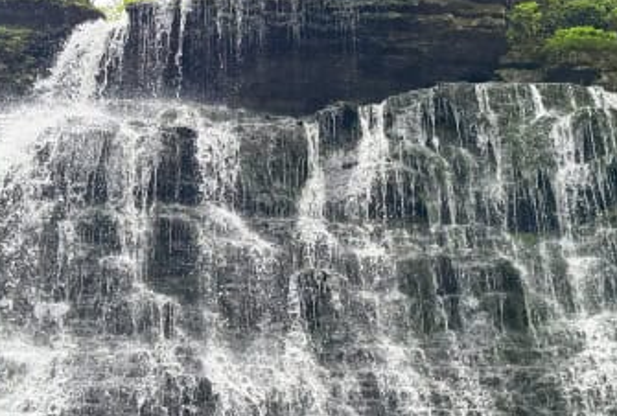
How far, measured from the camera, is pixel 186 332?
11.7m

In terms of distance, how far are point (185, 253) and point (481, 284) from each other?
4035mm

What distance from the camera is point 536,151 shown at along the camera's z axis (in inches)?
559

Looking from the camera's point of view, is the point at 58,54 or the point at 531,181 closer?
the point at 531,181

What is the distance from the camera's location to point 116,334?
1154cm

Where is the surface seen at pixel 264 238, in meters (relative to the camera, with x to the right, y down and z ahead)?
(-0.63, 0.44, 13.15)

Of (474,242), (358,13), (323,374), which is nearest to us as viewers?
(323,374)

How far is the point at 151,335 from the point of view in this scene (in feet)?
37.9

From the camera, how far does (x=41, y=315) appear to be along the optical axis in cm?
1176

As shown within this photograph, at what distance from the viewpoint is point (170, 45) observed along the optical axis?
17269mm

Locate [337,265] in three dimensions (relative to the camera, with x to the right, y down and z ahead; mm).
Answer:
(399, 802, 12686)

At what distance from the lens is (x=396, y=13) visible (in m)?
17.2

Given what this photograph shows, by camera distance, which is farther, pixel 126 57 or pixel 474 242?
pixel 126 57

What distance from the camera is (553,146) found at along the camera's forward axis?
1419 centimetres

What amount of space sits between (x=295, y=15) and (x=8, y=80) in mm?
5503

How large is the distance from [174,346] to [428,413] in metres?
3.22

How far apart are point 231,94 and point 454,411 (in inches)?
339

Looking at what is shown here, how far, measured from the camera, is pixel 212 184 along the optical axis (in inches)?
546

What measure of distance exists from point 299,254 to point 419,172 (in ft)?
7.93

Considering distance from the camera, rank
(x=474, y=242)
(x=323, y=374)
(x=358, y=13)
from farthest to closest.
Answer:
(x=358, y=13) → (x=474, y=242) → (x=323, y=374)

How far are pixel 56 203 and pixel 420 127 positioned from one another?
5.72 m

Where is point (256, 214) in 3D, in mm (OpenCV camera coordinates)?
(-768, 103, 13687)

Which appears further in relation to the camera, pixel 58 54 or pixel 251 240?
pixel 58 54
